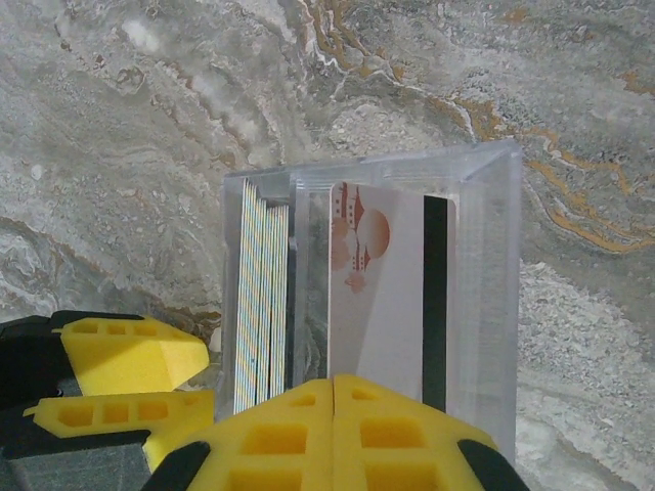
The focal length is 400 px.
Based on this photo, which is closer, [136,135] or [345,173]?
[345,173]

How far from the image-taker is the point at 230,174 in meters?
0.195

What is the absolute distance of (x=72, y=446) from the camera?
0.117 metres

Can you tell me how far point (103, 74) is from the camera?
238 mm

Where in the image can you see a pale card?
(379, 297)

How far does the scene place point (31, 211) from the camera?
0.260 m

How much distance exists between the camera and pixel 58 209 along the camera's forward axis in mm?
250

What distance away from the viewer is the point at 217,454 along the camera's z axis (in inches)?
2.39

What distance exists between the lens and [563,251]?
14.5 centimetres

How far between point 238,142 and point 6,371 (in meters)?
0.139

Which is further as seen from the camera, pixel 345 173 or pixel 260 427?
pixel 345 173

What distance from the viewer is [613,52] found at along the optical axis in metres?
0.141

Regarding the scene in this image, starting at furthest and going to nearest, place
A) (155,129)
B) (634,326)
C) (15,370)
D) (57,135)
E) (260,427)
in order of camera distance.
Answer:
(57,135), (155,129), (15,370), (634,326), (260,427)

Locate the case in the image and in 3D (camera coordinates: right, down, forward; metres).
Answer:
(481, 256), at (0.059, 0.004, 0.154)

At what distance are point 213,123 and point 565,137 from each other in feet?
0.527

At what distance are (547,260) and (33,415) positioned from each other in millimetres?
182

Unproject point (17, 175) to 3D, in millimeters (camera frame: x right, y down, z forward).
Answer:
(-210, -48, 267)

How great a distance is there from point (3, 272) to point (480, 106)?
12.29 inches

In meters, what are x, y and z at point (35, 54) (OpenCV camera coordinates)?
(-0.195, -0.127, 0.263)
